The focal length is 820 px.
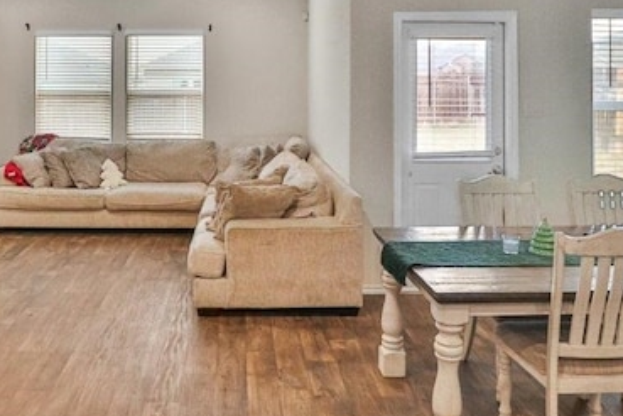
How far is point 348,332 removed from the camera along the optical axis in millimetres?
4819

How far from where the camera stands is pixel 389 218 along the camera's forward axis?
5.59 m

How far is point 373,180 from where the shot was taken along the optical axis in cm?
558

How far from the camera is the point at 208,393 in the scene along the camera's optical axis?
3.79 m

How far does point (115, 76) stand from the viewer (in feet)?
29.2

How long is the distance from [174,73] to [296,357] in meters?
5.32

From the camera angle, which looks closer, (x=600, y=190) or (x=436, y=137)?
(x=600, y=190)

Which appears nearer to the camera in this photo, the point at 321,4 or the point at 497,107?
the point at 497,107

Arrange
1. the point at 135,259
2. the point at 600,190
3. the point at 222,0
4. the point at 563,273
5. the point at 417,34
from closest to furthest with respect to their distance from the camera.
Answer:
1. the point at 563,273
2. the point at 600,190
3. the point at 417,34
4. the point at 135,259
5. the point at 222,0

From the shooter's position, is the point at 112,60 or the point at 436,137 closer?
the point at 436,137

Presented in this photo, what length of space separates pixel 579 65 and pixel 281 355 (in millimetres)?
2937

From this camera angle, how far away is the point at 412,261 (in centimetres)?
339

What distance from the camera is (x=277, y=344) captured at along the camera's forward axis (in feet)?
15.0

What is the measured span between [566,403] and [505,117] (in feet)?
7.74

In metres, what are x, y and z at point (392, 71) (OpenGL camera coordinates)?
(0.54, 0.90, -5.49)

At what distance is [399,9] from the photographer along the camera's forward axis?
17.9 feet

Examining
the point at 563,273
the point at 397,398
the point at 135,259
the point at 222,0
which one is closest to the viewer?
the point at 563,273

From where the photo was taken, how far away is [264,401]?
3.70 metres

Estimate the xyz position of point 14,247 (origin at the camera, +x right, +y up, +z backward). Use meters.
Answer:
(-2.61, -0.35, -7.13)

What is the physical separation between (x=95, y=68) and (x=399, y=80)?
4.56 metres

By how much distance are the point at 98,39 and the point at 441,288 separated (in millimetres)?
6831

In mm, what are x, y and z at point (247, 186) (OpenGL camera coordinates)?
(-414, 136, -5296)

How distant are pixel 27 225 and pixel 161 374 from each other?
171 inches
